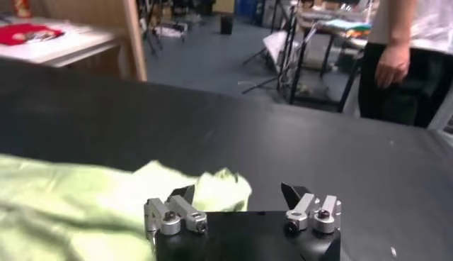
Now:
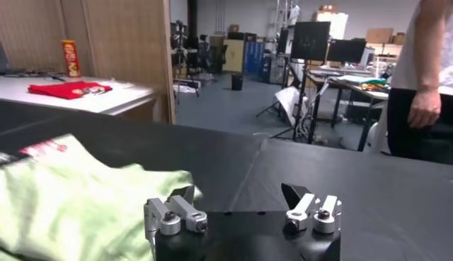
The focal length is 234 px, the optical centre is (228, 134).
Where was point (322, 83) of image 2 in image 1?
[308, 28]
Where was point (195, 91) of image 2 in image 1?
[180, 35]
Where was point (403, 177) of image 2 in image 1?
[344, 139]
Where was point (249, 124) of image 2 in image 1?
[235, 72]
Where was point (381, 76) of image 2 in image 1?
[371, 21]
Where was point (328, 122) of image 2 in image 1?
[317, 71]
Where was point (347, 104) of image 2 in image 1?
[339, 51]
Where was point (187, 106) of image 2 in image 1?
[171, 52]
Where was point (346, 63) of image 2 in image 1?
[343, 4]
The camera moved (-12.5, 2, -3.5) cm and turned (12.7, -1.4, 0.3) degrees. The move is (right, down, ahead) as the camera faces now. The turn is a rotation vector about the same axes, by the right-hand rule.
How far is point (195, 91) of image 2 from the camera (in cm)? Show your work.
In image 1: (180, 35)
Lens distortion: small
Corrected for the turn = (180, 35) rotated by (-12.7, 1.4, -0.3) degrees = (188, 92)
Parallax in x = 188 - 195 = -7 px, too small to triangulate
Depth by eye ~ 468.6 cm
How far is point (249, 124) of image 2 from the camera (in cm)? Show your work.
In image 1: (235, 72)
Lens distortion: small
Corrected for the turn = (235, 72) rotated by (-12.7, 1.4, -0.3) degrees = (240, 125)
Parallax in x = 240 - 249 = -9 px, too small to triangulate
Depth by eye ~ 321.6 cm
